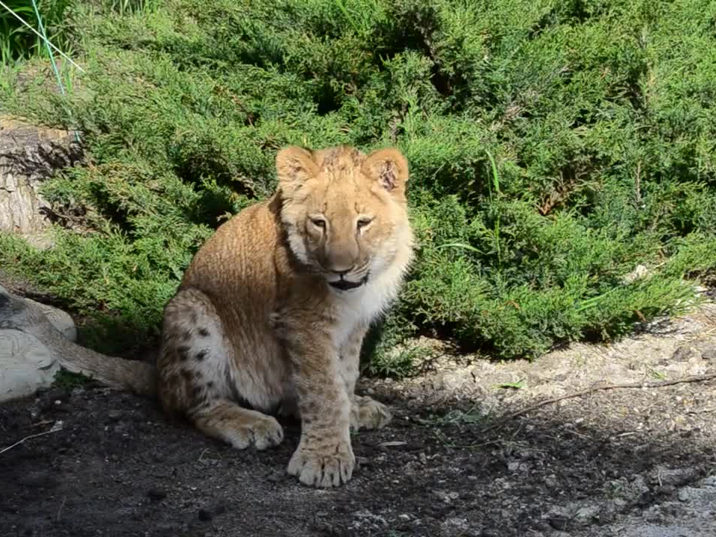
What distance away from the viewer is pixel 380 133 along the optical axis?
6750 mm

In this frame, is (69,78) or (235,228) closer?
(235,228)

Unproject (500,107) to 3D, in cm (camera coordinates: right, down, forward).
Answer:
(91, -103, 663)

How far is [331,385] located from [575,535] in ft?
4.47

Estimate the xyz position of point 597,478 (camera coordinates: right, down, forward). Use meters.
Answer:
(1.13, 0.99, 4.88)

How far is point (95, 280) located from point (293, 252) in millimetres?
2099

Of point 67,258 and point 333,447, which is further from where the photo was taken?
point 67,258

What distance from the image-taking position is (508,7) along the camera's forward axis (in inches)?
267

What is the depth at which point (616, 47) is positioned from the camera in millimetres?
6707

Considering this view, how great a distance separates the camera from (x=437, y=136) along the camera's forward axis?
6.19 metres

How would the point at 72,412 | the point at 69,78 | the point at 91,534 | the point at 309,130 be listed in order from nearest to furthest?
the point at 91,534
the point at 72,412
the point at 309,130
the point at 69,78

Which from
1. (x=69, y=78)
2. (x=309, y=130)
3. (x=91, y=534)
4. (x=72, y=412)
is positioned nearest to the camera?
(x=91, y=534)

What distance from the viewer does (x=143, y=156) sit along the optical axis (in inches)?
274

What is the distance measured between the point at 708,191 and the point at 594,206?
720 mm

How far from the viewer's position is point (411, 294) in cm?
607

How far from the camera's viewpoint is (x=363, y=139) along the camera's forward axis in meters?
6.75

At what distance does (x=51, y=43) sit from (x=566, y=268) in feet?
19.1

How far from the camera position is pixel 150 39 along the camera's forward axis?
25.0 feet

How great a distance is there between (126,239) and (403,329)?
6.84ft

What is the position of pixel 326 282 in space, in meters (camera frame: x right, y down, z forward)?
(-0.15, 0.07, 5.03)

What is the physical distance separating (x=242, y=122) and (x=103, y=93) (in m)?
1.03

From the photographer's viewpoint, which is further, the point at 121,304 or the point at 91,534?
the point at 121,304

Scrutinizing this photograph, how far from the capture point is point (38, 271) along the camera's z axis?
6.93 metres
